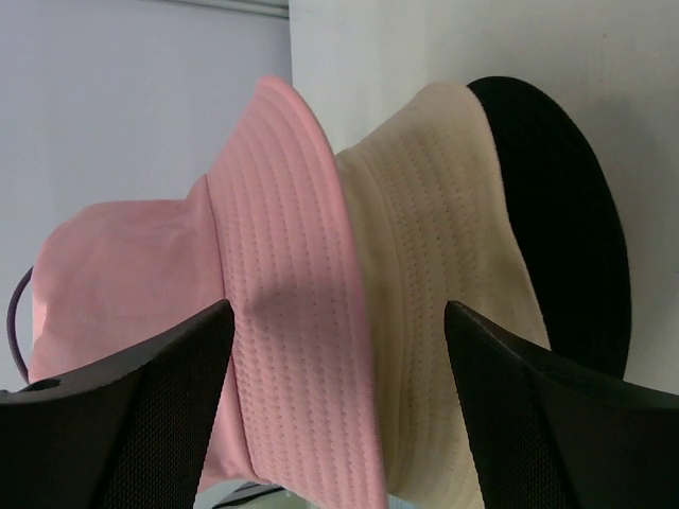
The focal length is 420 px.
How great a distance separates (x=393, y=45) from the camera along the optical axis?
469mm

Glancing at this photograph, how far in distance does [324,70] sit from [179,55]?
13.68 inches

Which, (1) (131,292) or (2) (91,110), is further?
(2) (91,110)

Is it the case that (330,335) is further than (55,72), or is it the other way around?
(55,72)

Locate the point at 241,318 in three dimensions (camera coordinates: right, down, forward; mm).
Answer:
(-37, 24, 163)

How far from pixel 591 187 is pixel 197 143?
775mm

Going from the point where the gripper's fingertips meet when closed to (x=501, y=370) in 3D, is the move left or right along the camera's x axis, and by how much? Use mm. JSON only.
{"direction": "right", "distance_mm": 40}

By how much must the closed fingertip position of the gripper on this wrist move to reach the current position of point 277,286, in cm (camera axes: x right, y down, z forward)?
(-2.1, -0.5, 0.8)

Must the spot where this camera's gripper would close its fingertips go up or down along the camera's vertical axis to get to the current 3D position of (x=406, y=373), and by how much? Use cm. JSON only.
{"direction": "down", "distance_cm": 3.4}

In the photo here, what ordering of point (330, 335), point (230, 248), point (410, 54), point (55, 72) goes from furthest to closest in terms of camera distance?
point (55, 72) > point (410, 54) > point (230, 248) > point (330, 335)

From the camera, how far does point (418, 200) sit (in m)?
0.19

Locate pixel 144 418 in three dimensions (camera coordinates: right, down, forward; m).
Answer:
(-0.038, 0.033, 0.083)

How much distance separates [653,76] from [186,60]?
83.9cm

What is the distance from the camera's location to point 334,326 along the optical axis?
14.9cm

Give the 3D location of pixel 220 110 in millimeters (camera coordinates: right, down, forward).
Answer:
(-242, -304, 871)

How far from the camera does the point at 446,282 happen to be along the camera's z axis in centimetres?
18.2

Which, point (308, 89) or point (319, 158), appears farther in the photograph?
point (308, 89)

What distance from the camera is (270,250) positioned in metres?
0.16

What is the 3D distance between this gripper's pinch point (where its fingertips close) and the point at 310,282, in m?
0.01

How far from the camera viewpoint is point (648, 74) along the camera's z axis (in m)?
0.22

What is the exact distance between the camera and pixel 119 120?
0.80 meters

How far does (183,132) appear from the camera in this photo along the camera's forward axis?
84.4 centimetres

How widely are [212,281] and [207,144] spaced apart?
2.495ft

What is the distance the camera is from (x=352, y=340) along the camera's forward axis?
0.15 metres

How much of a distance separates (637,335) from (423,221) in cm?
15.4

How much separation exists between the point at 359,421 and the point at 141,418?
3.13 inches

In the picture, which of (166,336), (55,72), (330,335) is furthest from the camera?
(55,72)
